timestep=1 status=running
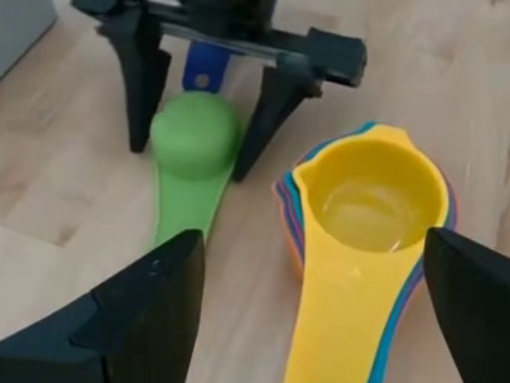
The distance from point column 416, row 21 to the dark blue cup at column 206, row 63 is 17.3 centimeters.
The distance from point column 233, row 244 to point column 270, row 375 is 7.6 centimeters.
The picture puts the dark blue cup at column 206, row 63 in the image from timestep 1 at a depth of 35.2 centimeters.
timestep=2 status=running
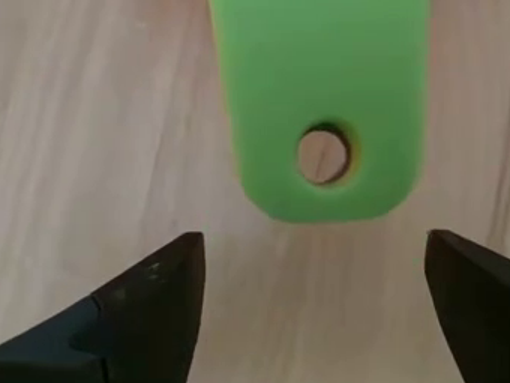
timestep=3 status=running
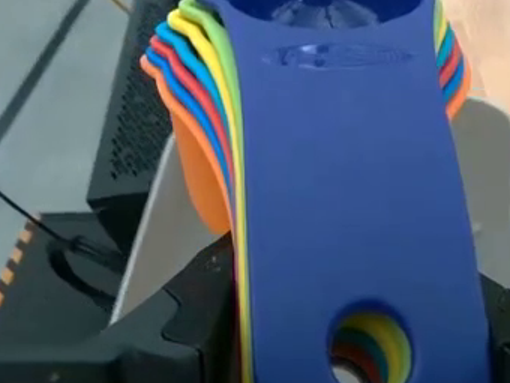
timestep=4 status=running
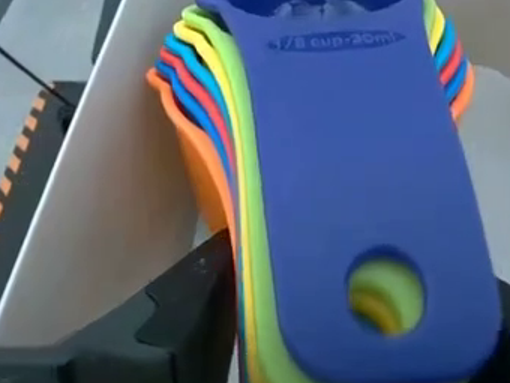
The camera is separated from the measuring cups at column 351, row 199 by 8.3 centimeters.
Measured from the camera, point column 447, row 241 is 7.5 centimeters away.
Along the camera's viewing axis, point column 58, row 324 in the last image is 10.5 centimeters out.
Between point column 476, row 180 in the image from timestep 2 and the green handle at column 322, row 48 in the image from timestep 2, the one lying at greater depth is point column 476, row 180 in the image from timestep 2.
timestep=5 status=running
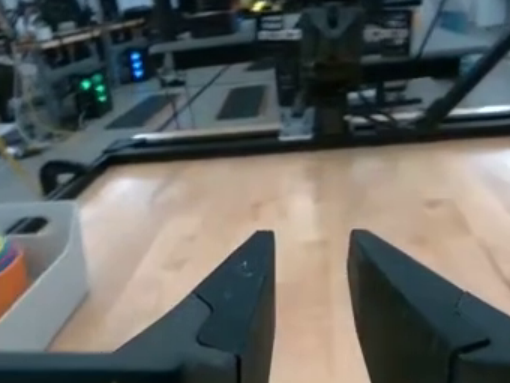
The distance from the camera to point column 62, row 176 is 74.7 centimeters.
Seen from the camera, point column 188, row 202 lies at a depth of 63.3 centimeters.
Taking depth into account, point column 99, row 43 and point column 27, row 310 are 490.2 centimeters apart.
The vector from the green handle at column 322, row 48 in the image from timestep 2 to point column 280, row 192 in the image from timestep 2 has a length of 2.5 centimeters.
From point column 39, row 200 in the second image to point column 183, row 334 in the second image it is 7.5 centimeters.
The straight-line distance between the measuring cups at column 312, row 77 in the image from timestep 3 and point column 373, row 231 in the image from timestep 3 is 3.2 centimeters.
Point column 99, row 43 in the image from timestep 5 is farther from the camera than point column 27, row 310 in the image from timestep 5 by 444.3 centimeters.
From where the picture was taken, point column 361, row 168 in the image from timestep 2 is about 8.2 centimeters away.
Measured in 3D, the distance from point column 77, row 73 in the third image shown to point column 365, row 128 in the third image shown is 190.5 centimeters.
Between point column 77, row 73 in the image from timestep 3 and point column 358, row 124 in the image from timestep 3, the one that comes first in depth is point column 358, row 124 in the image from timestep 3.
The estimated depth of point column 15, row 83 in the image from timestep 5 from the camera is 422.5 centimeters.
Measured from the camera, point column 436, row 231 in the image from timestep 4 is 7.6 centimeters away.
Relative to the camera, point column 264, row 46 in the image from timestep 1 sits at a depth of 28.0 centimeters.
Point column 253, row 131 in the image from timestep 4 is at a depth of 9.1 centimeters.
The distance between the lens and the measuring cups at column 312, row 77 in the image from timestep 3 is 9.0 centimeters.
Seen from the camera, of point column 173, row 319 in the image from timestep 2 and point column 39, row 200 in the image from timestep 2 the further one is point column 39, row 200 in the image from timestep 2.
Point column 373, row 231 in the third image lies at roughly 7.8 centimeters from the camera.
